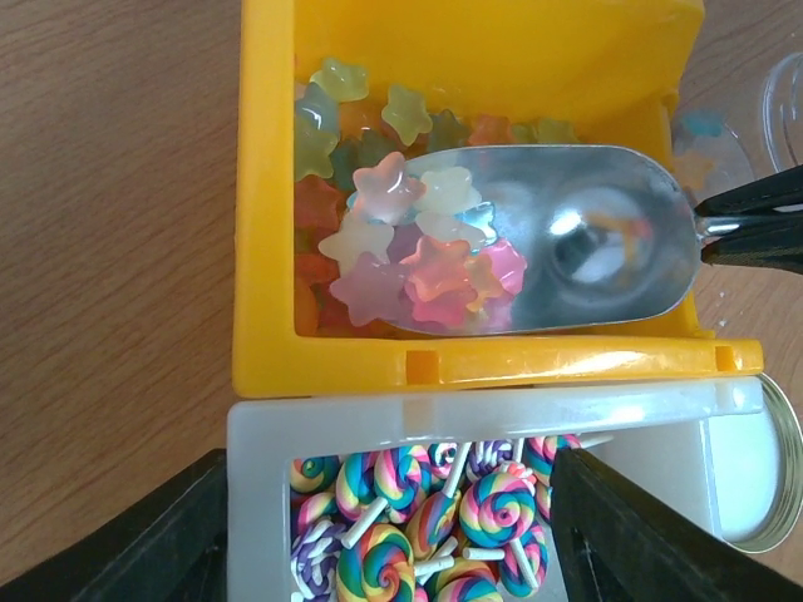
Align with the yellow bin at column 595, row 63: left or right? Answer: right
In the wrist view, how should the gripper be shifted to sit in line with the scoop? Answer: right: 6.8 cm, up: 2.5 cm
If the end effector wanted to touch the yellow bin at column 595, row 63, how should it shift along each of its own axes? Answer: right: 7.0 cm, up: 7.6 cm, forward: 12.4 cm
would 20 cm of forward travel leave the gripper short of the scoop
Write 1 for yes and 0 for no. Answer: 0
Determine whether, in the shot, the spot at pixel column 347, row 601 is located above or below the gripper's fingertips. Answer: below
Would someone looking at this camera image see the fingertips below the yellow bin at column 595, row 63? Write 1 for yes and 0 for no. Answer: 1
